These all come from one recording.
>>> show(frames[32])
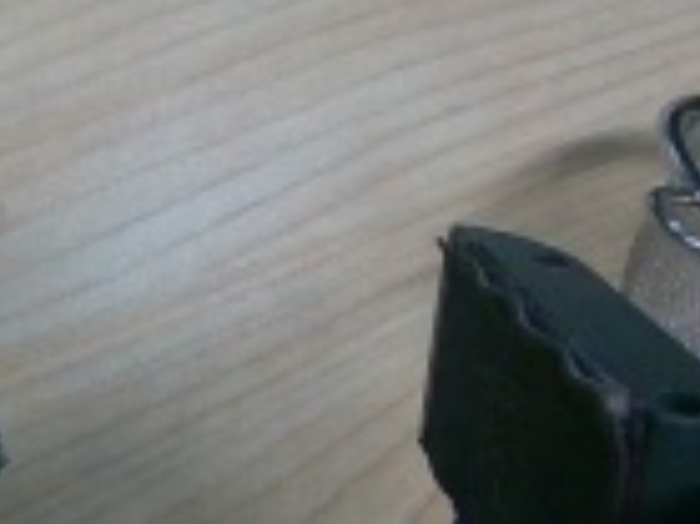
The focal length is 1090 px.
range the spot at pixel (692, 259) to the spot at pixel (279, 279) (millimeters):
50
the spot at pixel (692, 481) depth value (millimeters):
80
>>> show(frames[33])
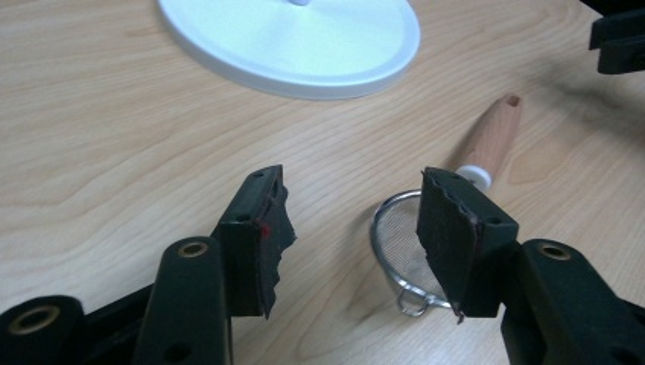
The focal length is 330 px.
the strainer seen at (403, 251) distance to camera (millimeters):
170
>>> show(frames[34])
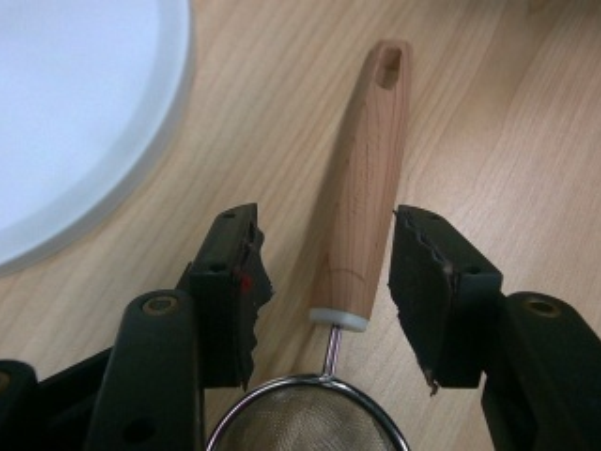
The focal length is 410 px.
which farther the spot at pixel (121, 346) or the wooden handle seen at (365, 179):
wooden handle seen at (365, 179)
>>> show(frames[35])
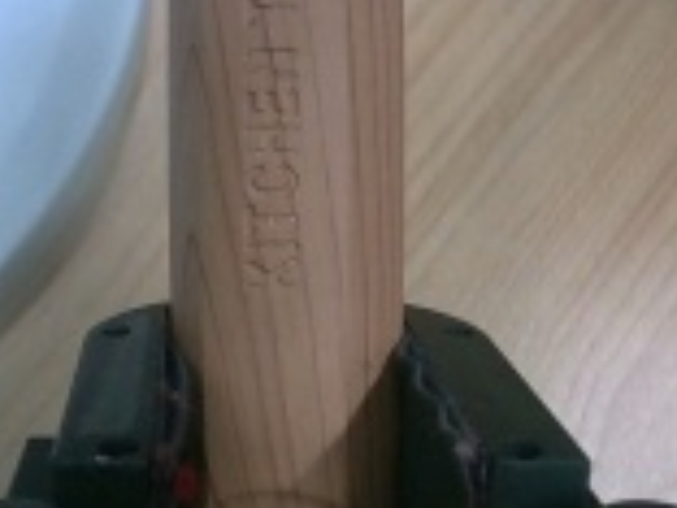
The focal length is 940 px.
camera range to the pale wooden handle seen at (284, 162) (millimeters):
83
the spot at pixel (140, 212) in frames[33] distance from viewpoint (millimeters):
155
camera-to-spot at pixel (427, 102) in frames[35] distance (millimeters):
189
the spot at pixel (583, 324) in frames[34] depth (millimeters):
66
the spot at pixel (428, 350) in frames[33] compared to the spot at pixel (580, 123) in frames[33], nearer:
spot at pixel (428, 350) in frames[33]
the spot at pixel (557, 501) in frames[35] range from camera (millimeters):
73
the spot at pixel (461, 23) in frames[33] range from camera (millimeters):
324
